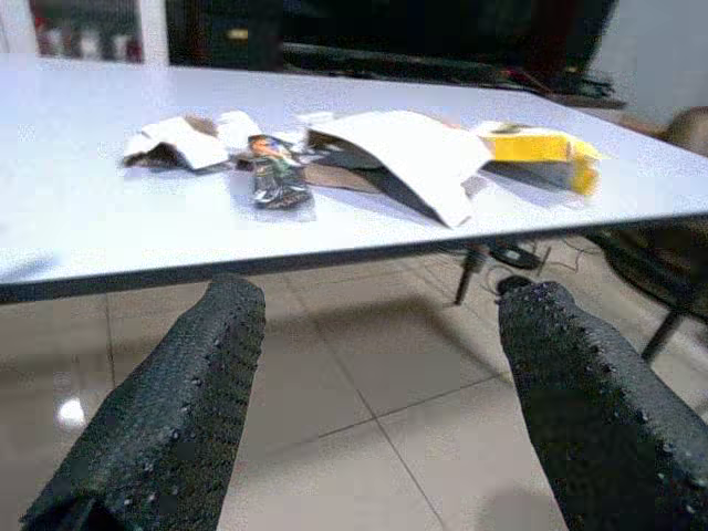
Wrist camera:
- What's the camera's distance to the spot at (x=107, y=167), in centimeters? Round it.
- In this image, the depth of the spot at (x=107, y=167) is roughly 43 centimeters.
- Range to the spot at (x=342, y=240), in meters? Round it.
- Along the camera's viewing axis, the spot at (x=342, y=240) is 0.38 meters out.
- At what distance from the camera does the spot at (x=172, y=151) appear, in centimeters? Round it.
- The spot at (x=172, y=151) lies at roughly 46 centimeters from the camera.
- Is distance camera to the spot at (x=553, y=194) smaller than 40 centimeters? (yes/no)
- No
